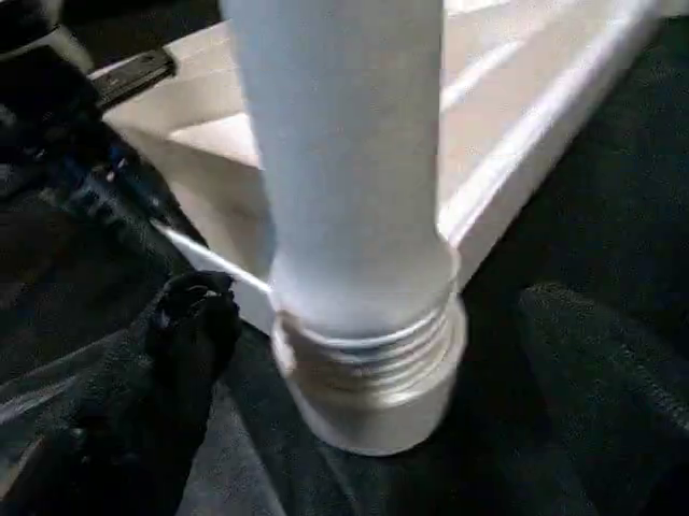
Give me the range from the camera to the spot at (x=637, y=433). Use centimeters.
~6.8 centimeters
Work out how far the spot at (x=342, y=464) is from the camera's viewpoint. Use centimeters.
~12.4 centimeters
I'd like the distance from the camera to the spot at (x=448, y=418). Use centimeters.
~12.9 centimeters
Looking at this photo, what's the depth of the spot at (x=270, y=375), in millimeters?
~148 millimeters
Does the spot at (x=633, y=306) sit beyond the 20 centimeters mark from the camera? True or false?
false
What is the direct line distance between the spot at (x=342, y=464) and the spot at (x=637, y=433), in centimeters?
~8.0 centimeters
